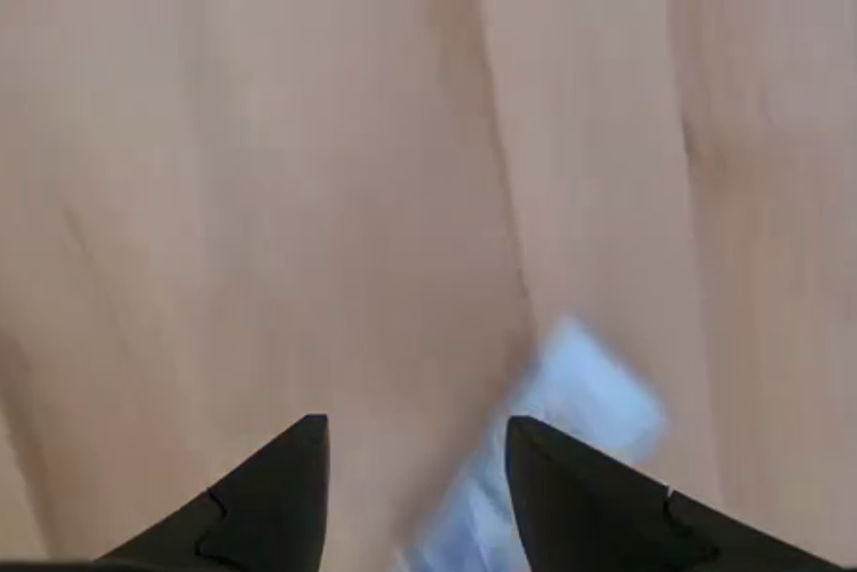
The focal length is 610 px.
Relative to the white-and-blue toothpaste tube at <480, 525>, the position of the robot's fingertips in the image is higher.
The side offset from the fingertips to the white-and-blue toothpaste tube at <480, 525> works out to 1.7 cm to the right.
